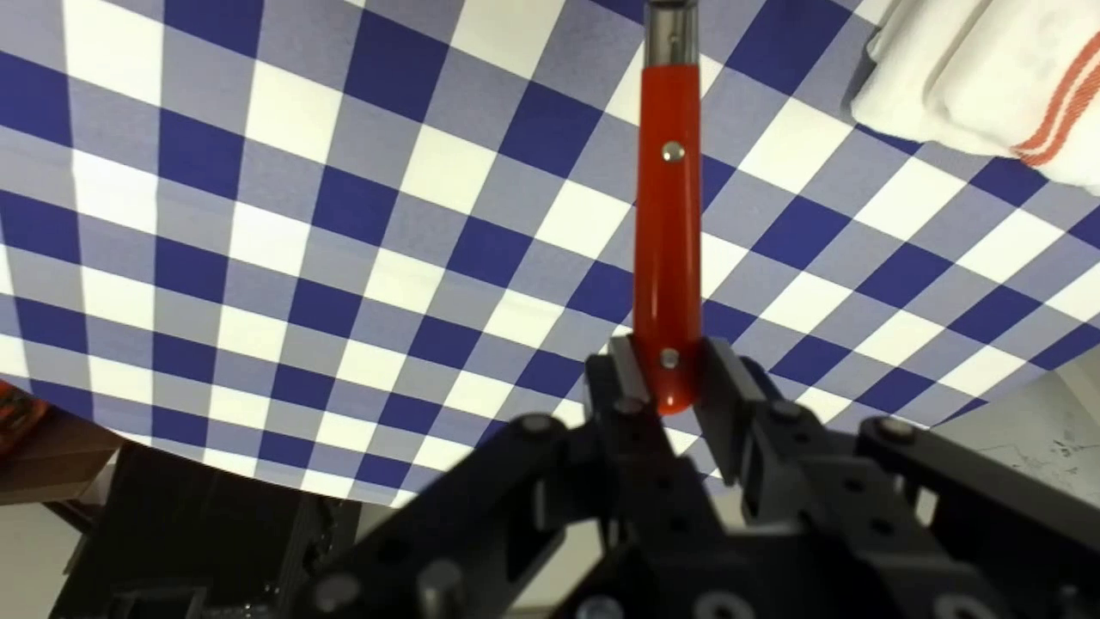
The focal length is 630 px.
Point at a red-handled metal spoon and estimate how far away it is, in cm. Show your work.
Position in the image: (669, 223)
Edge pixels: (635, 208), (700, 208)
Apparent size = 700 - 635 = 65 px
True size ≈ 1.6 cm
Distance from the camera = focal length * true size / apparent size = 630 * 1.6 / 65 = 15.5 cm
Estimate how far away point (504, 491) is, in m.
0.102
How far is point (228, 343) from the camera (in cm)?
43.3
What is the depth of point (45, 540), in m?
1.823
